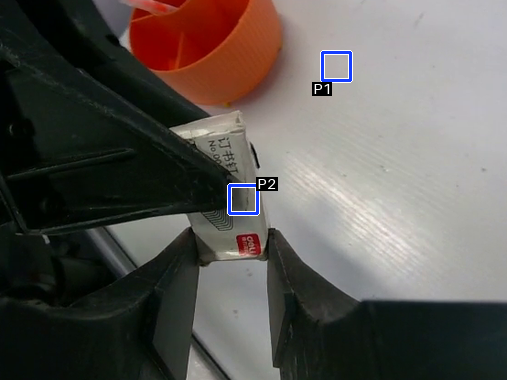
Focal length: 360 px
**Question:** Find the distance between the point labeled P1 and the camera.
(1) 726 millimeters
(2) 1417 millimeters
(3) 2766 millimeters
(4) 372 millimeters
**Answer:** 4

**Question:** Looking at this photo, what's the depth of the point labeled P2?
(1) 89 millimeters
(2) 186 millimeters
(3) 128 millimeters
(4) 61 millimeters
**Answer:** 3

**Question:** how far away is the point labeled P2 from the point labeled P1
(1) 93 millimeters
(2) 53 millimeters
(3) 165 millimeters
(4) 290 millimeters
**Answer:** 4

